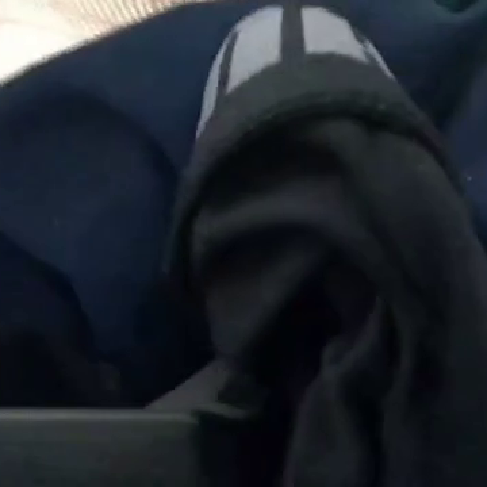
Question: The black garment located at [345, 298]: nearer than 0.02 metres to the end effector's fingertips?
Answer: No.

